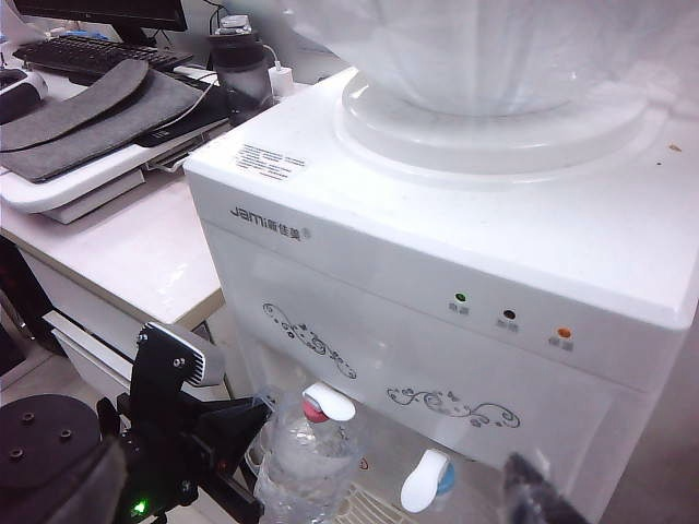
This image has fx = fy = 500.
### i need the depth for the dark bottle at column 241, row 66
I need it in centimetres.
approximately 65.5 cm

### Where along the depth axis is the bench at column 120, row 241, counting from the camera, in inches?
approximately 24.6 in

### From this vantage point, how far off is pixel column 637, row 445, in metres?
approximately 0.234 m

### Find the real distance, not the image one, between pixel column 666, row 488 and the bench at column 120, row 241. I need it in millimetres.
approximately 750 mm

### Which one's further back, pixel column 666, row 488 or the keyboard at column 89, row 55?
the keyboard at column 89, row 55

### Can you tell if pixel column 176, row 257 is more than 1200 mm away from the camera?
no

